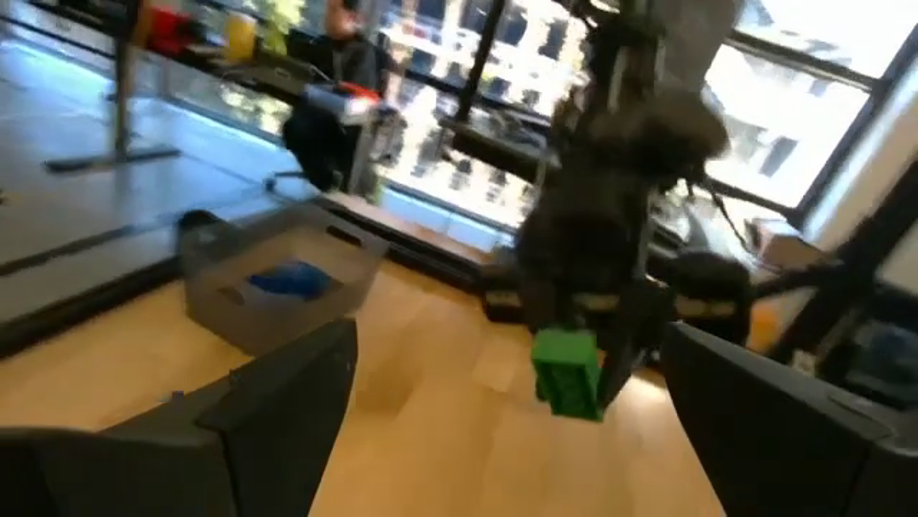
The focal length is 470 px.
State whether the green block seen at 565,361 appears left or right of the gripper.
Right
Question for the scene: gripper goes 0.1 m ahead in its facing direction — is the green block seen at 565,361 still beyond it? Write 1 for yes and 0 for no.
1
